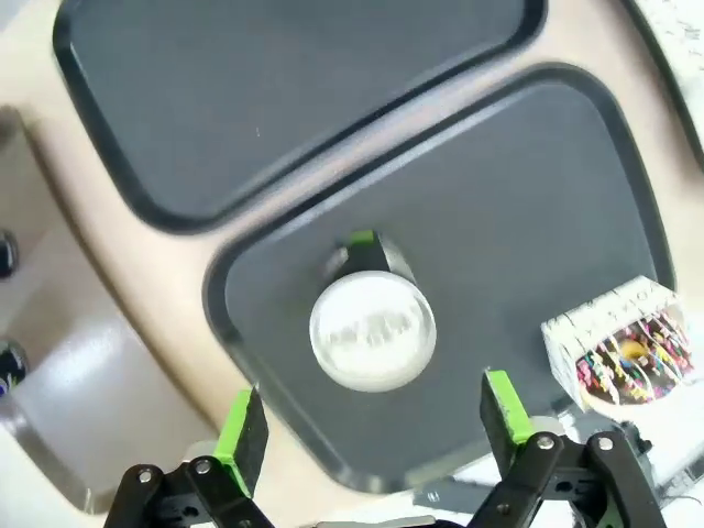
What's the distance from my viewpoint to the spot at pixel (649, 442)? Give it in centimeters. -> About 47.4 cm.
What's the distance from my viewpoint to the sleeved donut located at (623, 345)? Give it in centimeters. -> About 23.1 cm.
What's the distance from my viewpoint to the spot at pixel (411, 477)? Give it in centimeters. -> About 32.4 cm.
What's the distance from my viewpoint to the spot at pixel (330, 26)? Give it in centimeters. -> About 22.9 cm.
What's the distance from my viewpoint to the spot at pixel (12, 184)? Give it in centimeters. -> About 25.8 cm.
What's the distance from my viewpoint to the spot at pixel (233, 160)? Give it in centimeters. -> About 25.5 cm.
